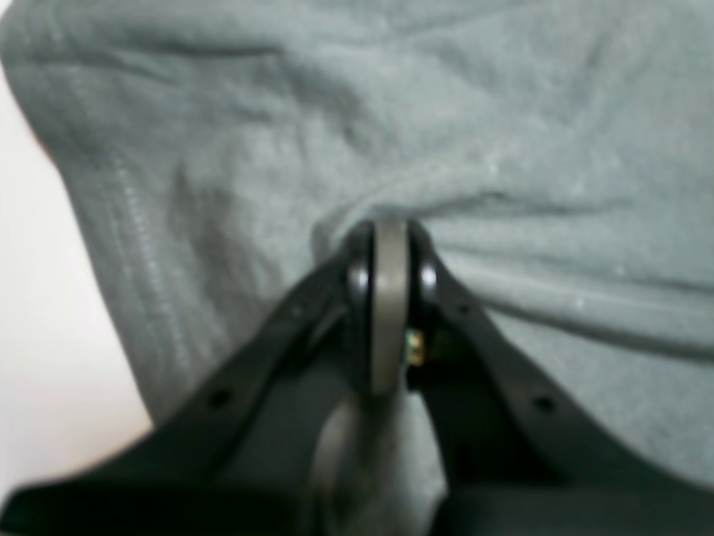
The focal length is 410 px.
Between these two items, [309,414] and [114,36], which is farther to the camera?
[114,36]

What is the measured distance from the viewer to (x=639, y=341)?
13.5 cm

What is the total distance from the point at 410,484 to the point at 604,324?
8.4 cm

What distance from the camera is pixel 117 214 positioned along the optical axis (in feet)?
0.455

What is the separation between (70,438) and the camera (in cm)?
14.8

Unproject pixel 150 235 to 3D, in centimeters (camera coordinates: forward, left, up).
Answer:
(14.0, 6.9, 1.1)

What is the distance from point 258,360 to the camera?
0.239 ft

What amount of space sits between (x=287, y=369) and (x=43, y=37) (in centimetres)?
13.5

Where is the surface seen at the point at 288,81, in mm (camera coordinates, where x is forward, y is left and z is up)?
(133, 22, 60)

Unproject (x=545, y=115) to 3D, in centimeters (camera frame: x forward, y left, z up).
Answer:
(13.4, -6.4, 5.2)

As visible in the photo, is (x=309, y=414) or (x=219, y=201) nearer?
(x=309, y=414)

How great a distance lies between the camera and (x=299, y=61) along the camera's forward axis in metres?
0.131

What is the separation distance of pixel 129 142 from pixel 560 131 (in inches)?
5.56

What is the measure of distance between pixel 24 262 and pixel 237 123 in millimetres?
86

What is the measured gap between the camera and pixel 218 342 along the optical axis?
13.8cm

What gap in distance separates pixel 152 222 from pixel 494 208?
0.115m

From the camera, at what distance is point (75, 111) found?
135 mm

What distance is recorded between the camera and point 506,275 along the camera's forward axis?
0.130 metres

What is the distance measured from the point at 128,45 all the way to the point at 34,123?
40 mm

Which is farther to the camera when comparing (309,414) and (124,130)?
(124,130)

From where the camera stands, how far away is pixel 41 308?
0.468 ft
